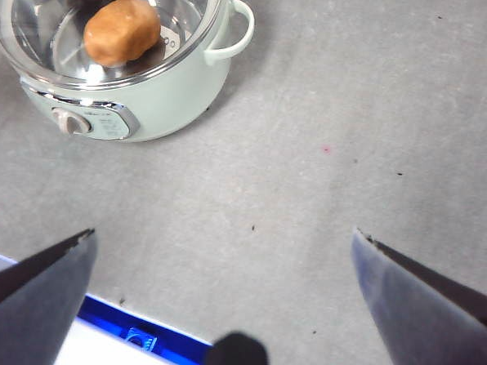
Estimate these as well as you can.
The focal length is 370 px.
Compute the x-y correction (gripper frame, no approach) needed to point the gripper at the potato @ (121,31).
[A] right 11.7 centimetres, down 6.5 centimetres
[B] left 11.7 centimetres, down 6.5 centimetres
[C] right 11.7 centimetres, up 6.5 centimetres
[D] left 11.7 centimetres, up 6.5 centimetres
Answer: [D] left 11.7 centimetres, up 6.5 centimetres
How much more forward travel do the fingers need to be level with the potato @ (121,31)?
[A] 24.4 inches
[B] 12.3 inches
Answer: [B] 12.3 inches
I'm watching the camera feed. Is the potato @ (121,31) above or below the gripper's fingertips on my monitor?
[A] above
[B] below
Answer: [A] above
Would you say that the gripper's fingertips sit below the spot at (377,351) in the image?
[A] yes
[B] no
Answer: [B] no
